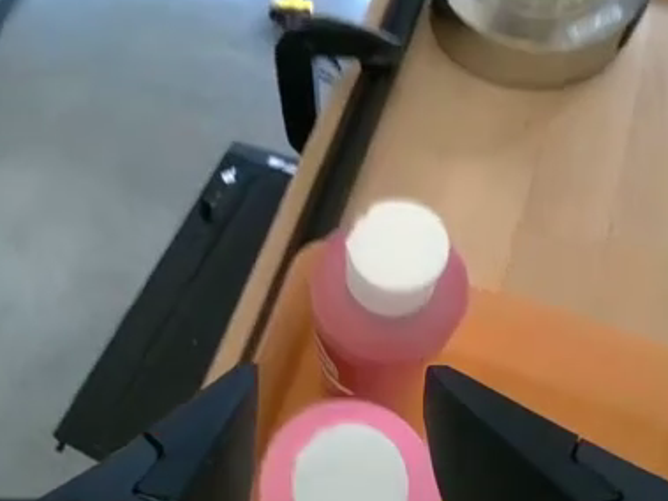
If I want the fingers aimed exactly at the pink bottle at (348, 489), how do I shift them without going forward?
0 centimetres right / 3 centimetres down
How far must the end effector move forward until its tips are level with the pink bottle at (348, 489)?
About 1 centimetre
